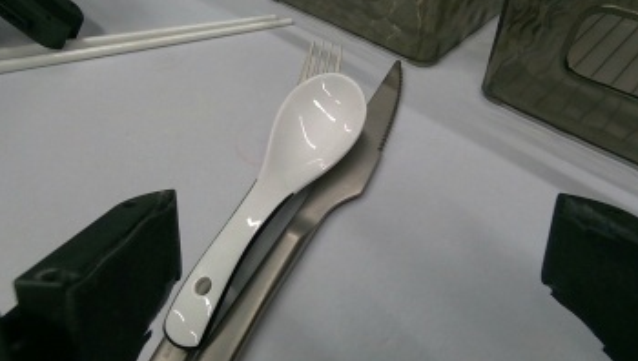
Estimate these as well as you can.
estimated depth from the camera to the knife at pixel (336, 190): 177 mm
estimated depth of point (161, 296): 75 mm
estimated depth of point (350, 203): 173 mm
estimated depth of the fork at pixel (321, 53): 247 mm
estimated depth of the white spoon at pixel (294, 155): 177 mm
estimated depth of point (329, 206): 172 mm
